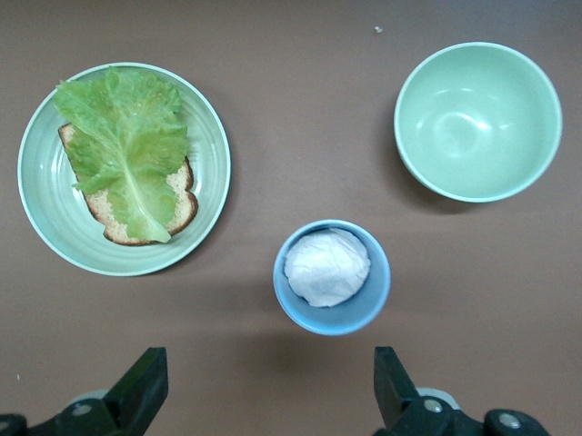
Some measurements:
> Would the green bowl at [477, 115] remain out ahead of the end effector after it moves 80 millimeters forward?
yep
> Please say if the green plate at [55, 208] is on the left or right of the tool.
left
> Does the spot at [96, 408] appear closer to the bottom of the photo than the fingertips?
yep
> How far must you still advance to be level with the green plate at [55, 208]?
about 6.9 inches
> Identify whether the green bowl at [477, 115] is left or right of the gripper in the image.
right
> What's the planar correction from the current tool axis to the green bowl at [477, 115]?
7.2 inches to the right / 5.8 inches up
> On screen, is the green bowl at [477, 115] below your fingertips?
nope
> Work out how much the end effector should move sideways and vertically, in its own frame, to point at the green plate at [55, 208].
8.6 inches to the left / 2.4 inches up
